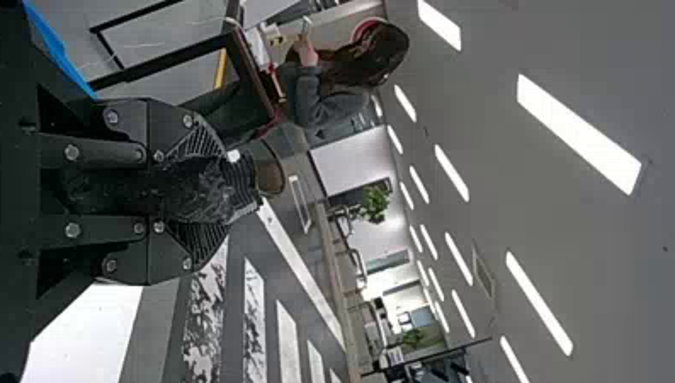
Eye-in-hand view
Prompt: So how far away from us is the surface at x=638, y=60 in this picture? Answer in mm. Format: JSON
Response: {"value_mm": 1880}

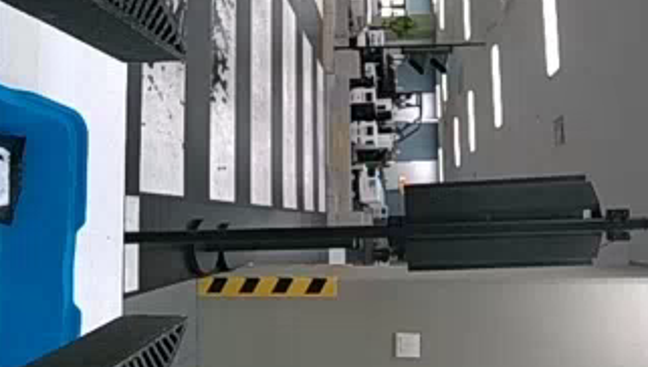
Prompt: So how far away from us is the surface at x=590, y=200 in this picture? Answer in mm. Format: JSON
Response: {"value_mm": 1560}

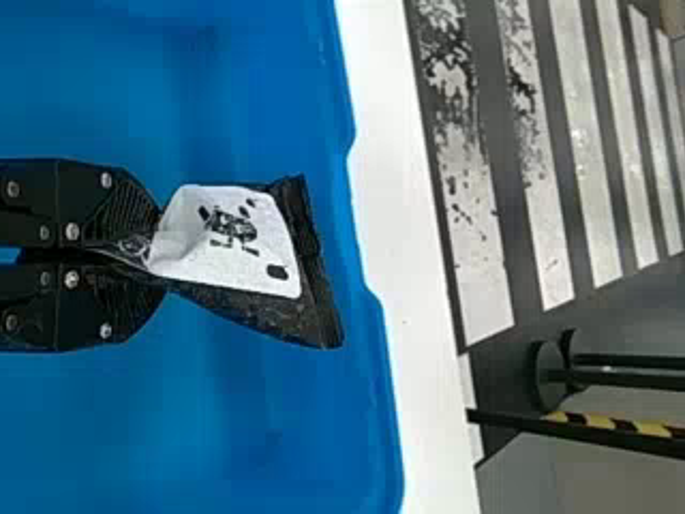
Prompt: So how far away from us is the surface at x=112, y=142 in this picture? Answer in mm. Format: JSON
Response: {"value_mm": 253}

